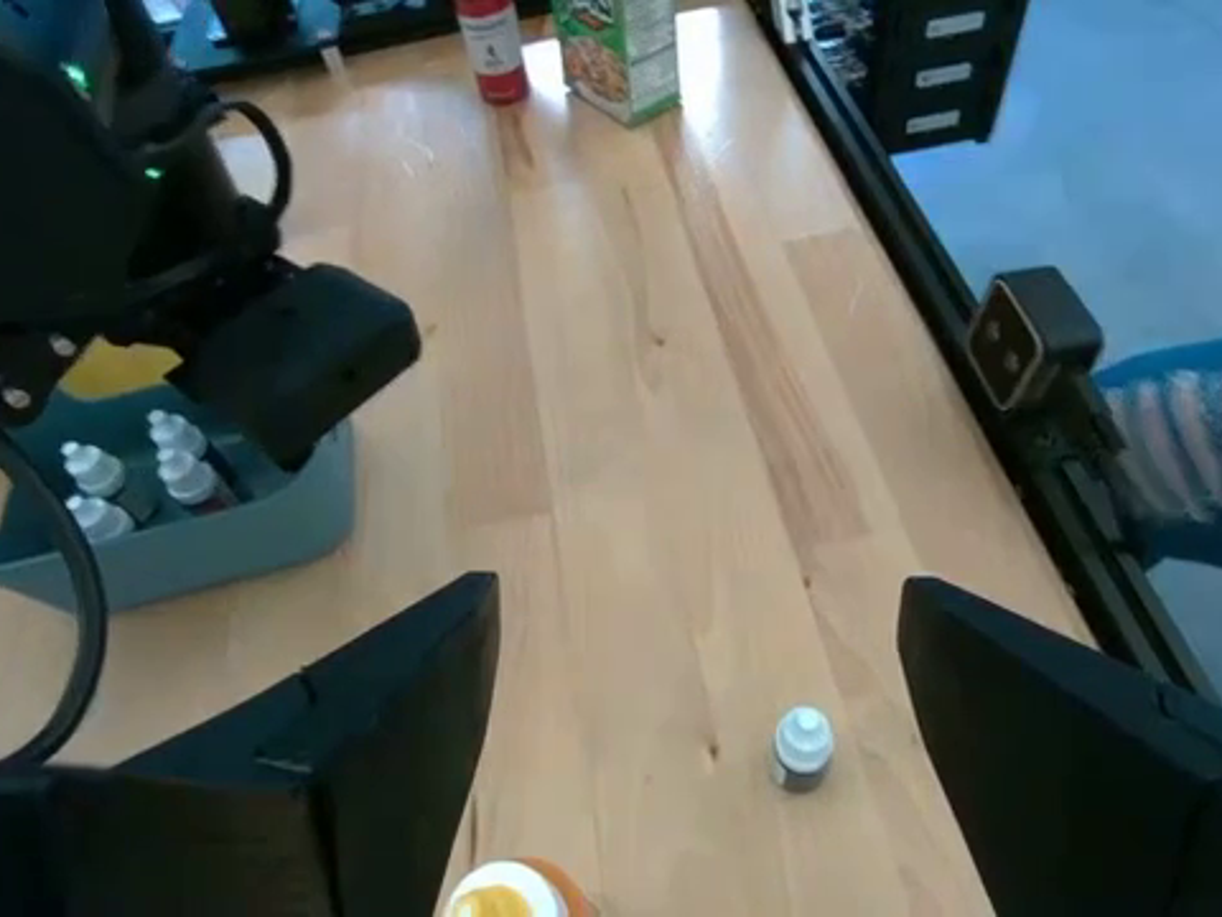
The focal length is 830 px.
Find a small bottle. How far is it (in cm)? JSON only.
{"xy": [192, 482], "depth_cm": 34.1}
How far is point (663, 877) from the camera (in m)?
0.270
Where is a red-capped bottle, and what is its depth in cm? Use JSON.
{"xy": [507, 77], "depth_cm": 53.4}
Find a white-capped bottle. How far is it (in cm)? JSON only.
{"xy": [95, 469], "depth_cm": 34.5}
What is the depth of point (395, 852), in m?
0.073
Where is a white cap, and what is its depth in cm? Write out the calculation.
Location: (803, 727)
Edge pixels: (804, 706), (804, 773)
Size in pixels = 773 - 706 = 67 px
Actual size ≈ 2.1 cm
Depth = focal length · actual size / size in pixels = 830 · 2.1 / 67 = 26.0 cm
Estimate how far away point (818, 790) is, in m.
0.280
